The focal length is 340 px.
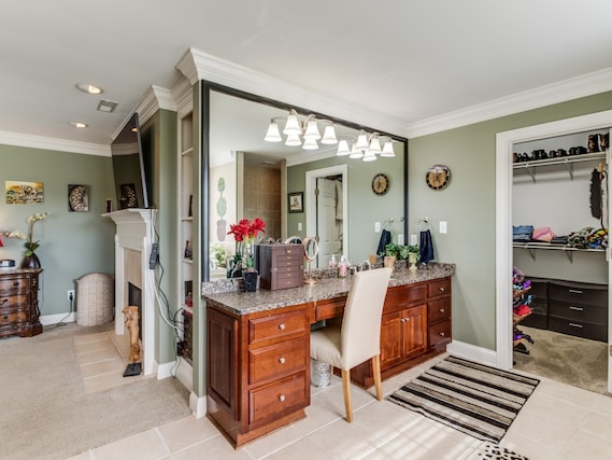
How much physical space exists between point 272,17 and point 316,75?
73 centimetres

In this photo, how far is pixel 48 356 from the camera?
11.0 feet

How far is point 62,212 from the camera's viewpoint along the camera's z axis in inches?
177

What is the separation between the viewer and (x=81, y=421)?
223 centimetres

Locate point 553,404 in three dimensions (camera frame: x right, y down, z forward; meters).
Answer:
(1.76, 1.24, 2.38)

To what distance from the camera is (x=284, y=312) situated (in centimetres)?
206

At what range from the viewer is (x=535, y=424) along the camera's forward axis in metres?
2.14

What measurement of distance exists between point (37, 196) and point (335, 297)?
13.8 feet

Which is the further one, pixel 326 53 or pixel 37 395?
pixel 37 395

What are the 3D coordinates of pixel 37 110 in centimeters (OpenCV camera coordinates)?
(-254, -113, 323)

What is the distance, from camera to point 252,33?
1939mm

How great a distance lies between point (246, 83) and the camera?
7.99 feet

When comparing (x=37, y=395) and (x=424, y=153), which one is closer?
(x=37, y=395)

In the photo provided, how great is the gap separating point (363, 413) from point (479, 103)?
2766mm

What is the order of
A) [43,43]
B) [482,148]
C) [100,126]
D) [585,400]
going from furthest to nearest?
[100,126] > [482,148] > [585,400] > [43,43]

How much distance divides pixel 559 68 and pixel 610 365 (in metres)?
2.19

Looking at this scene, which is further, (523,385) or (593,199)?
(593,199)

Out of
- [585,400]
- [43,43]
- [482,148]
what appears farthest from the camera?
[482,148]

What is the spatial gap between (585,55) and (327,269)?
2.37 metres

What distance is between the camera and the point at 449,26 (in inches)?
73.2

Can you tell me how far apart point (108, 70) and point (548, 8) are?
2720 millimetres

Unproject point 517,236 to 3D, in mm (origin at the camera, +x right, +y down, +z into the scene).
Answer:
(2716, 83, 4284)

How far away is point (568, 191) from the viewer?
4035 mm
